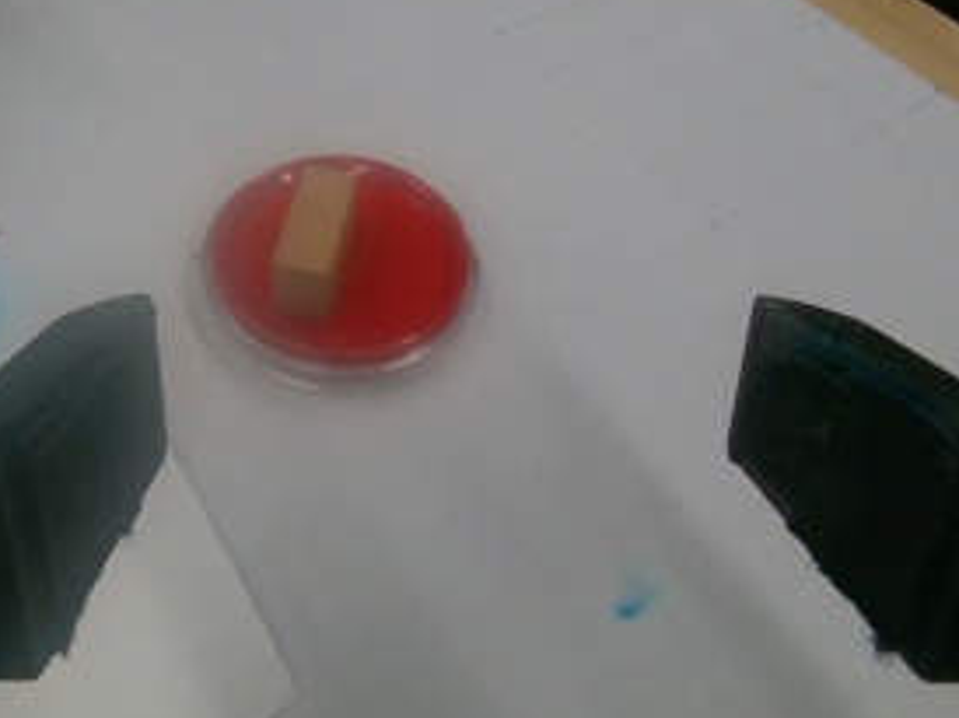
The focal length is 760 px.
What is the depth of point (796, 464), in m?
0.085
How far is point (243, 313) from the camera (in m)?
0.207
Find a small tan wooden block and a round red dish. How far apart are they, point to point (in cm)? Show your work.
Small tan wooden block: at (309, 257), depth ~ 19.0 cm
Round red dish: at (411, 257), depth ~ 22.4 cm
Offset across the image ~ 2.6 cm
Depth offset = 22.4 - 19.0 = 3.4 cm
Distance = sqrt(offset across the image**2 + depth offset**2) = sqrt(2.6**2 + 3.4**2) = 4.3 cm
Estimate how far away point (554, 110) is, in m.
0.290
